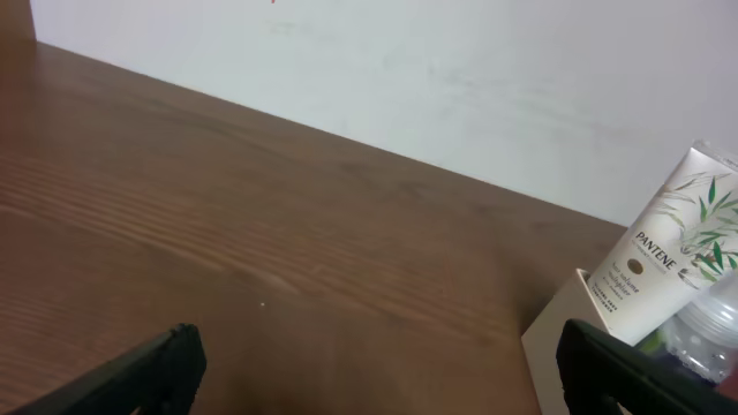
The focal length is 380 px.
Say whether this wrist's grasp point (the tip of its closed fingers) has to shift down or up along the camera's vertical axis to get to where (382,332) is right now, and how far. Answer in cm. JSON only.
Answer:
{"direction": "down", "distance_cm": 6.9}

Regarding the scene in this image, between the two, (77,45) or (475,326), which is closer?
(475,326)

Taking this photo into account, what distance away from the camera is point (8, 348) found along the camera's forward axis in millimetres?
219

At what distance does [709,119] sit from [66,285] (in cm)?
79.3

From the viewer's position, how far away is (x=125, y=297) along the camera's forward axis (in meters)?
0.27

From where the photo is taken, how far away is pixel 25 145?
37.3cm

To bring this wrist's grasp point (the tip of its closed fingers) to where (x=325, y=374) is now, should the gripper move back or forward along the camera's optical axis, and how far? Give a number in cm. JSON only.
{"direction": "forward", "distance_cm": 16.9}

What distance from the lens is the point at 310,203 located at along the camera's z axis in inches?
17.05

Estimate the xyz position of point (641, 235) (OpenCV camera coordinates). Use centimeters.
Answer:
(18.8, 1.9, 25.9)

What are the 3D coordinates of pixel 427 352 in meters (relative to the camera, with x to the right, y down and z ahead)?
(0.045, 0.118, 0.306)

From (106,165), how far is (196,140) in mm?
114

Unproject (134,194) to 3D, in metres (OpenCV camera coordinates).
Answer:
(-0.230, -0.014, 0.359)

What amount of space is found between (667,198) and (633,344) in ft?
0.36

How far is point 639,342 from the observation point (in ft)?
0.90

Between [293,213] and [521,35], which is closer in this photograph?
[293,213]

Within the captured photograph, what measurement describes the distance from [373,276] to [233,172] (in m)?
0.21

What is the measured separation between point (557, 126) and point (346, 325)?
464 mm

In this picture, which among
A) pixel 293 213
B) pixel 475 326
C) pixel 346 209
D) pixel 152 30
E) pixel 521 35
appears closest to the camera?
pixel 475 326

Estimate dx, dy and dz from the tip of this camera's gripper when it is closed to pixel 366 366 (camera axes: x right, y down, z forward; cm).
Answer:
(-0.3, 8.4, 18.4)

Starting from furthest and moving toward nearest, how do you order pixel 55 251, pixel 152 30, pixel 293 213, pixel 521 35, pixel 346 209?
pixel 152 30
pixel 521 35
pixel 346 209
pixel 293 213
pixel 55 251

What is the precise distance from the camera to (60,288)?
0.26m

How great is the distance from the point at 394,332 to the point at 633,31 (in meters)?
0.51

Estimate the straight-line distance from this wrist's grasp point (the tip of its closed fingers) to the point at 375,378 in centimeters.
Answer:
19.9

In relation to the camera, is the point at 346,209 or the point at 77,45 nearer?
the point at 346,209

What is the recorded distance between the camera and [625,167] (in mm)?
598

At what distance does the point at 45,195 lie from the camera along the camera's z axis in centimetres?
32.6

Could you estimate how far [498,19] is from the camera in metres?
0.51
